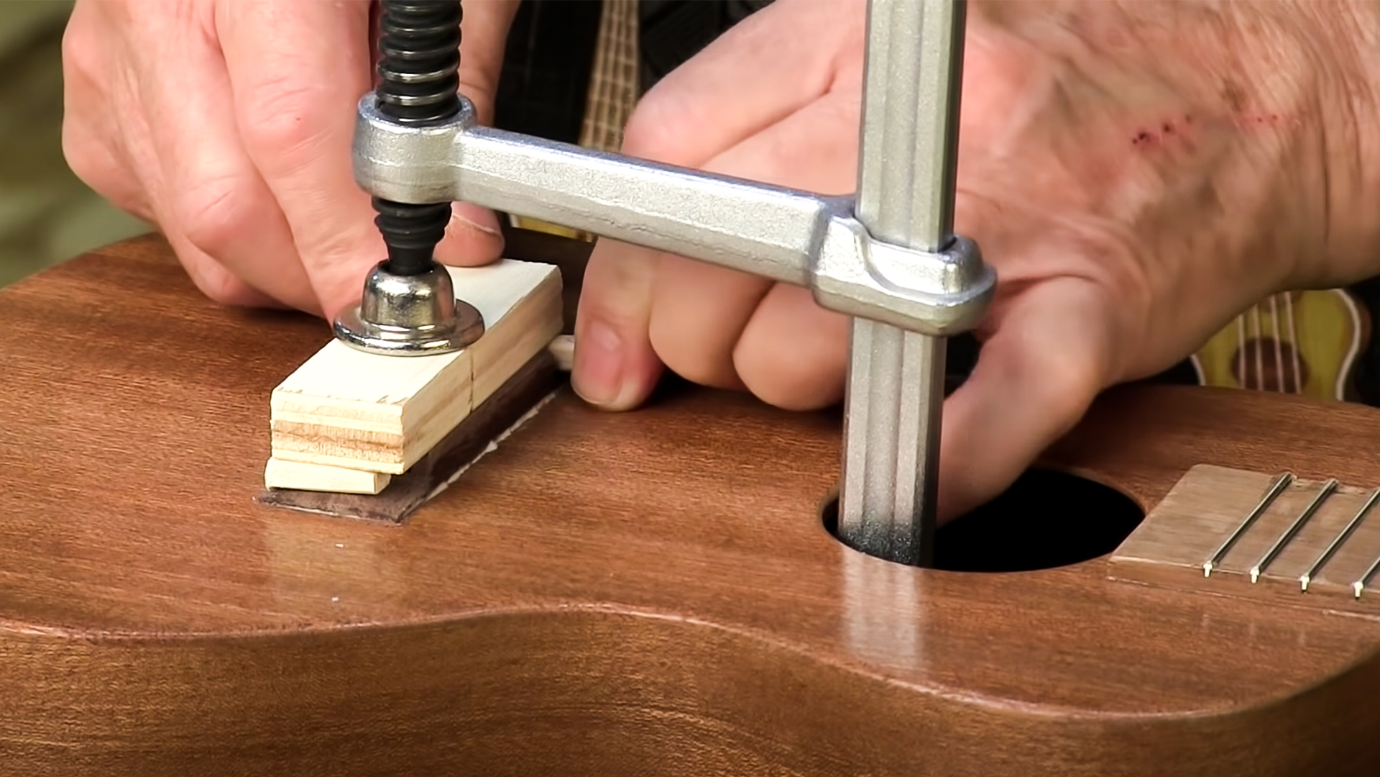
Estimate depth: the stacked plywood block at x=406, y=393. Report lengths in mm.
Approximately 503 millimetres.
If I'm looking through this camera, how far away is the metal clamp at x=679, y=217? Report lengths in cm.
49.0 centimetres or so.
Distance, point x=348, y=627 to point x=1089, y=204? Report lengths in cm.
Estimated: 17.7 centimetres.
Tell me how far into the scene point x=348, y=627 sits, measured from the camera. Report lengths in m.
Somewhere near 0.465 metres.
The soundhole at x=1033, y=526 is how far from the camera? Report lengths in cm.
Depth: 54.2 centimetres.
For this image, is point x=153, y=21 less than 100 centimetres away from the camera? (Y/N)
Y.
